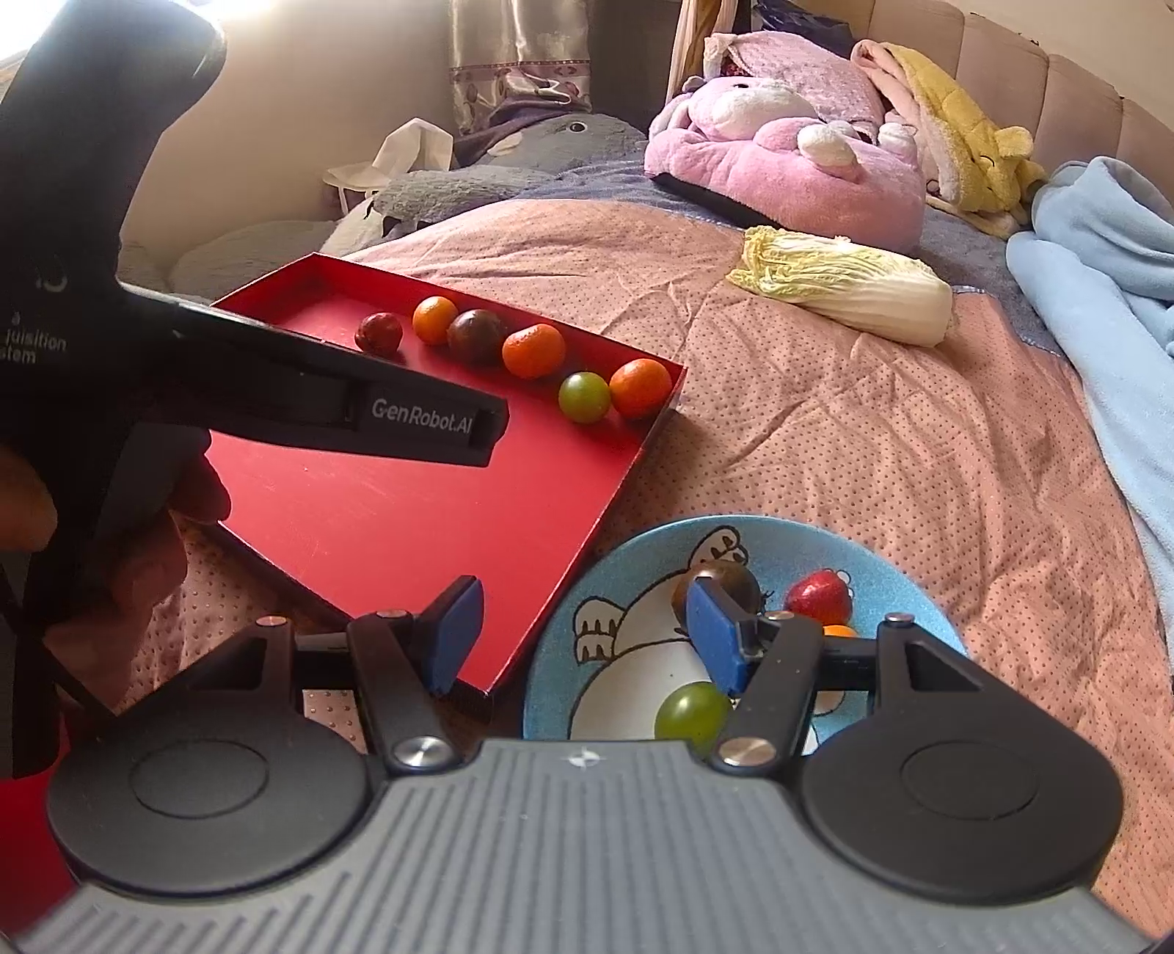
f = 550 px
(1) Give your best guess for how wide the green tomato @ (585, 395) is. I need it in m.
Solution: Maybe 0.030 m.
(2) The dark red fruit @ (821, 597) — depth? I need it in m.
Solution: Its depth is about 0.225 m.
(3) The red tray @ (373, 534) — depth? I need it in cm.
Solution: I'd estimate 25.5 cm.
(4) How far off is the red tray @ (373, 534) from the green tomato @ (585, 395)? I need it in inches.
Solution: About 5.6 in apart.
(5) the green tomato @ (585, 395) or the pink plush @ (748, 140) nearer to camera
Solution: Closer: the green tomato
